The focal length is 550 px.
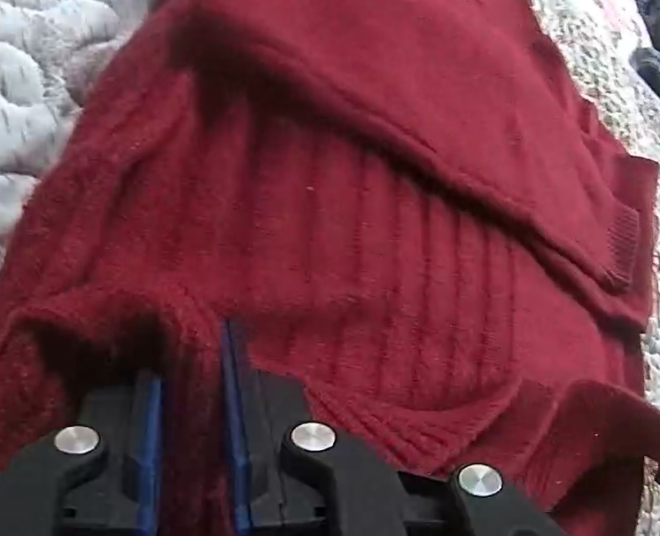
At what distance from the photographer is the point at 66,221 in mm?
119

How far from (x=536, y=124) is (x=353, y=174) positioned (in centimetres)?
18.9

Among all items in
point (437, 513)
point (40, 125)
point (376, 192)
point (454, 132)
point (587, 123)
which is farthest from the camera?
point (587, 123)

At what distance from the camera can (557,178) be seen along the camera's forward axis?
13.26 inches

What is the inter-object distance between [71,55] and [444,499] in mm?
146

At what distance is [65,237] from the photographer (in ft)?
0.39

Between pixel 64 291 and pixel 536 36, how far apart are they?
40.8 cm

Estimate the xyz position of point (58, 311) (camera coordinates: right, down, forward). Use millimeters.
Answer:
(-56, 10, 103)

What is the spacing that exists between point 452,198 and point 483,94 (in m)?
0.07

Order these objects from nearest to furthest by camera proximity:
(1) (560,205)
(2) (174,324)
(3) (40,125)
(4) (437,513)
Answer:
1. (4) (437,513)
2. (2) (174,324)
3. (3) (40,125)
4. (1) (560,205)

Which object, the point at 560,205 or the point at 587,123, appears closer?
the point at 560,205

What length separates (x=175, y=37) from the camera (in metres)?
0.15

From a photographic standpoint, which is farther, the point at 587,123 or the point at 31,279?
the point at 587,123

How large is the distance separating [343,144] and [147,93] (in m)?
0.08

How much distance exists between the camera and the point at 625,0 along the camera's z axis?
0.68 meters

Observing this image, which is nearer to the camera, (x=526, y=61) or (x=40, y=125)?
(x=40, y=125)

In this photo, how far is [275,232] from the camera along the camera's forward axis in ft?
0.55

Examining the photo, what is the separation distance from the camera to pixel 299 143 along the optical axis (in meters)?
0.18

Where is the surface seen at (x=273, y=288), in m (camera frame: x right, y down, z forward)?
(-0.017, 0.006, 0.161)

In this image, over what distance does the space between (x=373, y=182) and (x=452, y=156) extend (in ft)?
0.17

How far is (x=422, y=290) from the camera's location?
0.22 meters

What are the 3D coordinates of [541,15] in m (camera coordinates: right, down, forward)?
(0.209, -0.218, 0.438)

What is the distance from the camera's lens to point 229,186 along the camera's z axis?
157mm
